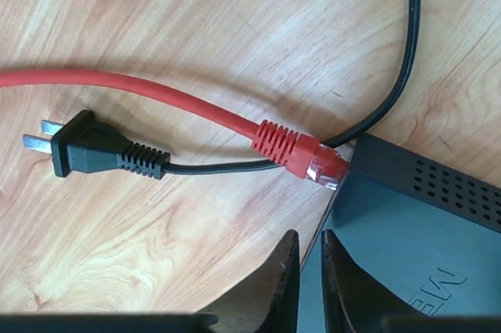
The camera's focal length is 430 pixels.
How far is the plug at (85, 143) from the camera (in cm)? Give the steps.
Actual span ≈ 4.5 cm
Edges: (23, 142), (141, 144)
Span in pixels = √((141 - 23)² + (144 - 142)²) = 118 px
Distance from the camera = focal length × actual span / span in pixels = 430 × 4.5 / 118 = 16.4 cm
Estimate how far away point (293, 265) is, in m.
0.12
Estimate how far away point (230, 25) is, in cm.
14.2
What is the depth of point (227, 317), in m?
0.07
